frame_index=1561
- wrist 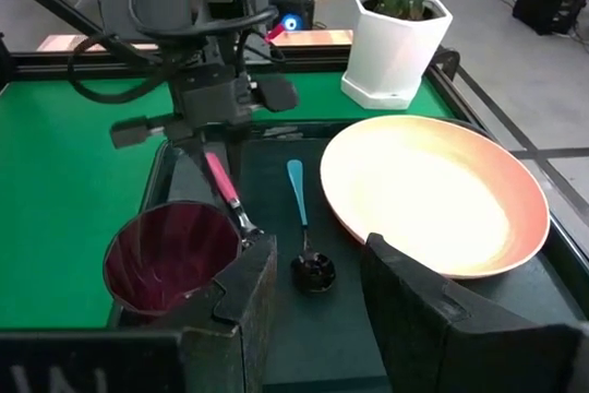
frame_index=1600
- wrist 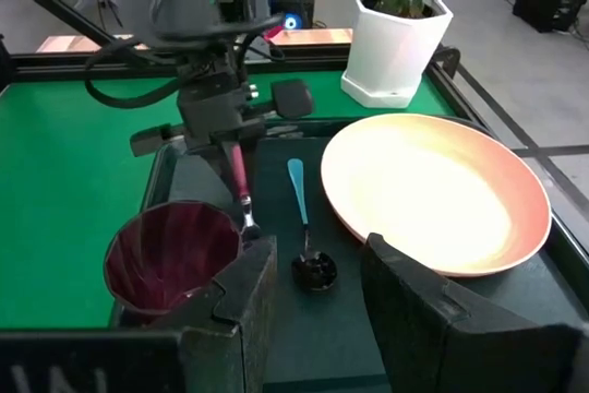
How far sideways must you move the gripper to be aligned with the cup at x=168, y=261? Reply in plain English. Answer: Approximately 109 millimetres to the left.
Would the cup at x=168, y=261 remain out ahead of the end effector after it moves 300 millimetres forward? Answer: no
